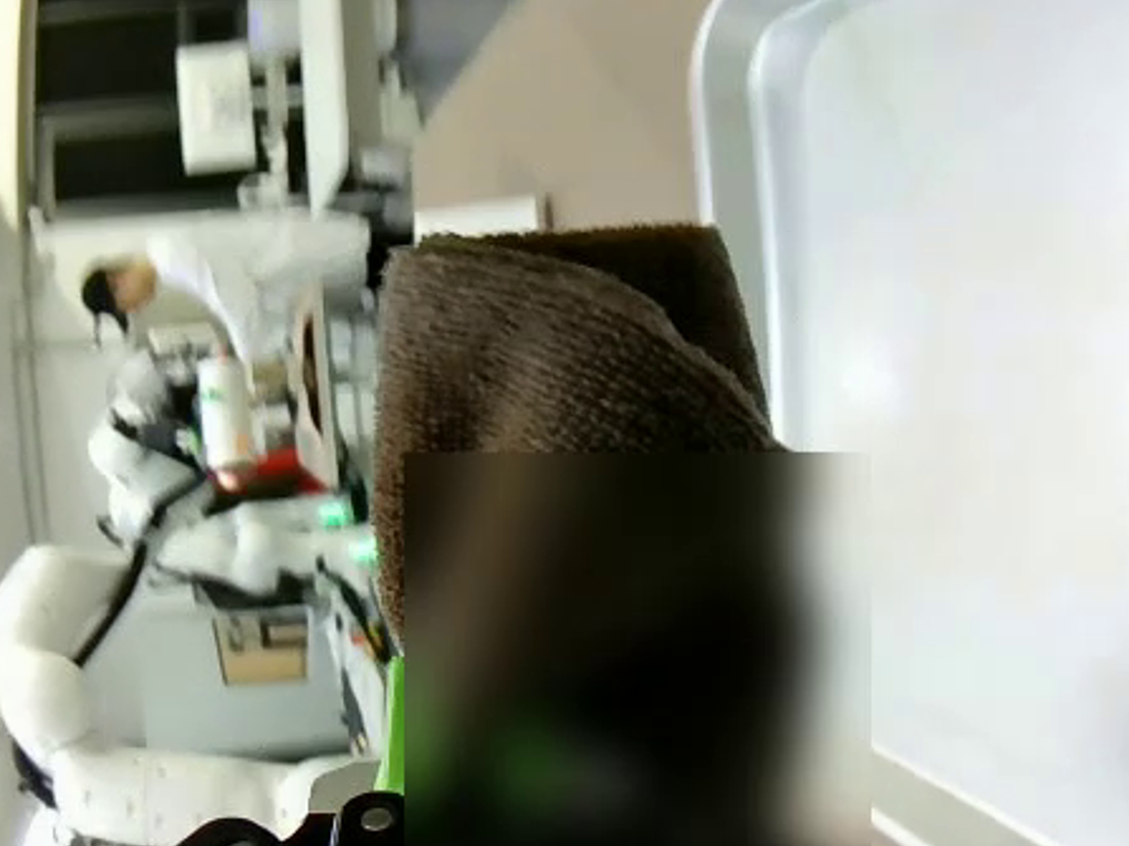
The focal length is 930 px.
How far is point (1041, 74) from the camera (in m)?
0.24
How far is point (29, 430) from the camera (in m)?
5.81
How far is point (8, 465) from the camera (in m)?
5.23
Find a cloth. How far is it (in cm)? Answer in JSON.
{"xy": [556, 349], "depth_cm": 13.5}
